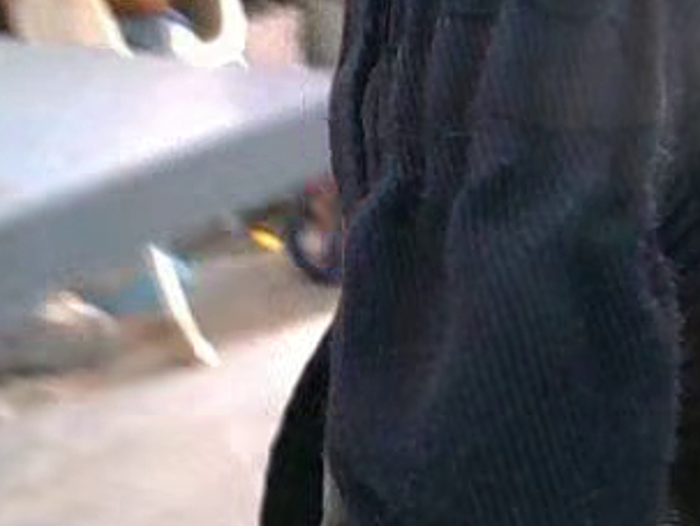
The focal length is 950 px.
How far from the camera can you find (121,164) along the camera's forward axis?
1.489 feet

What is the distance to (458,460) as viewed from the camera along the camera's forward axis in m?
0.06

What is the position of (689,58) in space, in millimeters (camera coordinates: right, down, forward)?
(30, -18, 84)

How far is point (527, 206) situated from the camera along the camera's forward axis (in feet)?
0.22

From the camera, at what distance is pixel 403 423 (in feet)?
0.21

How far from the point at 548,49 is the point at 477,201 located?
14 mm

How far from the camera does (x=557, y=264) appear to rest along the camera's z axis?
63mm

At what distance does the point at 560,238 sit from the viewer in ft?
0.21

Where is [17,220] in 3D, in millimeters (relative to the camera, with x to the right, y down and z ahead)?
(-137, -16, 406)

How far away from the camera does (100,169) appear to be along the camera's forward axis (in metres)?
0.45

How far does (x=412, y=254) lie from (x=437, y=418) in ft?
0.05

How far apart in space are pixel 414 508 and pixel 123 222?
0.42 metres

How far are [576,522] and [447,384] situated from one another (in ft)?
0.04

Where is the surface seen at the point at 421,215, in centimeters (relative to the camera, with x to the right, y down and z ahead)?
(0.6, -0.4, 7.4)

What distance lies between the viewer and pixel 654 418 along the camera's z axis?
0.193ft

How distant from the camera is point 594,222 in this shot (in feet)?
0.21
